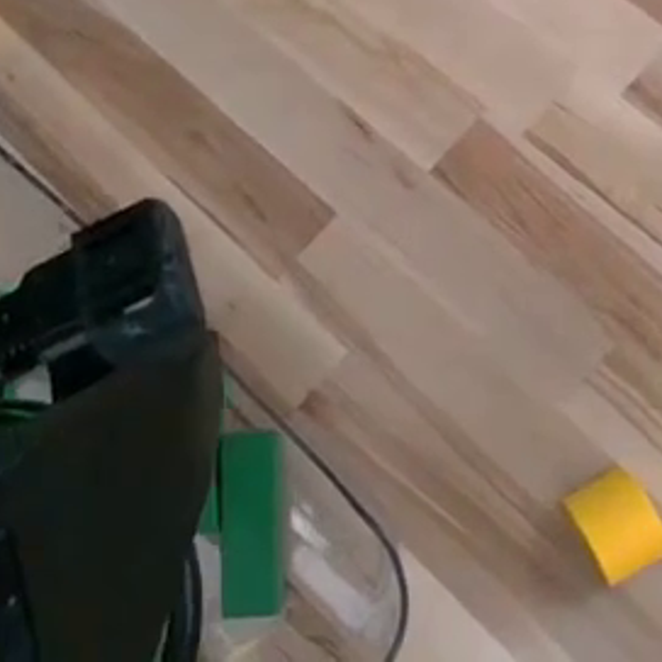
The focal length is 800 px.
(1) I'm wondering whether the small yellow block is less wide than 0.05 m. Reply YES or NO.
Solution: YES
